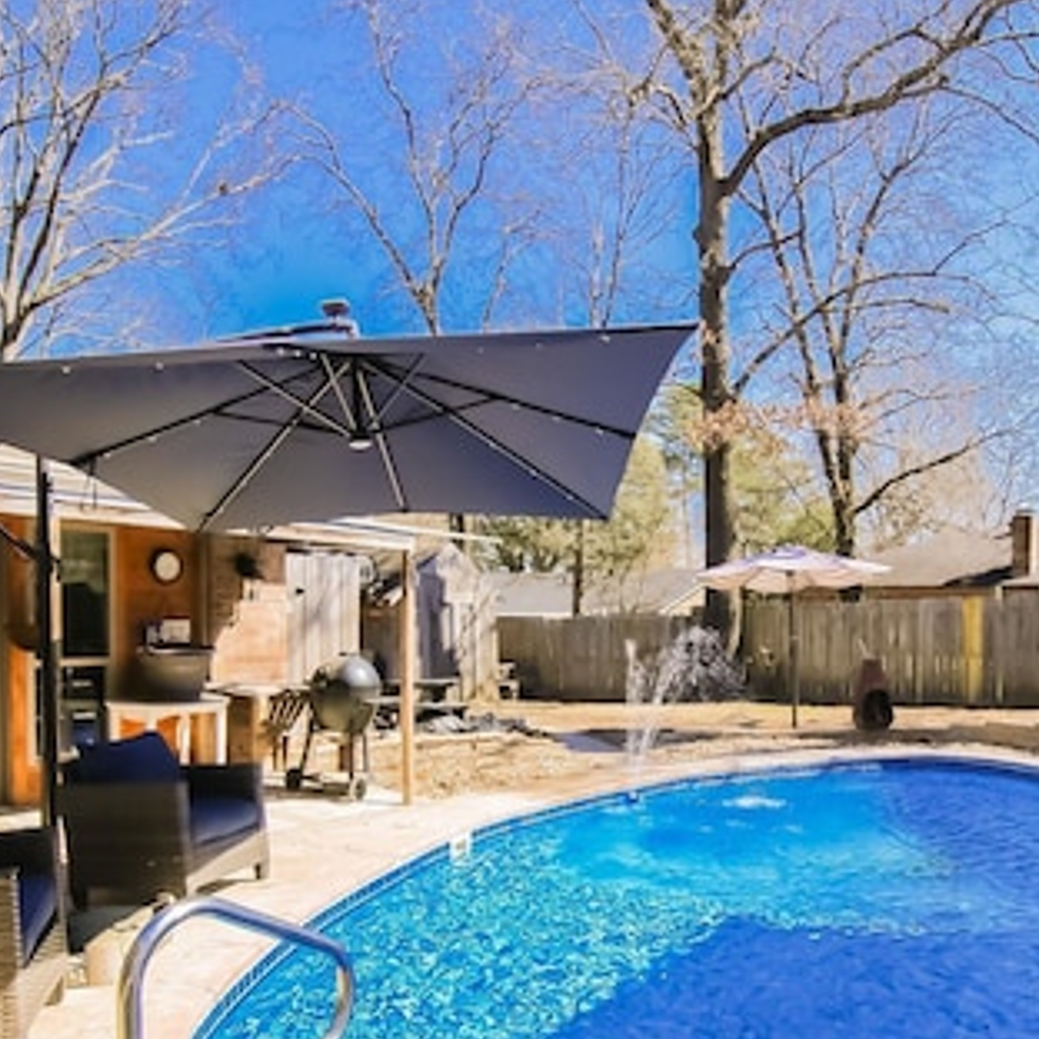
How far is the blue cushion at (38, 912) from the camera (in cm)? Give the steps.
Edge pixels: (31, 876), (31, 959)
Physical span: about 32.8 cm
Apparent span = 959 - 876 = 83 px
Focal length: about 1010 px
Depth = focal length * physical span / apparent span = 1010 * 32.8 / 83 = 399.1 cm
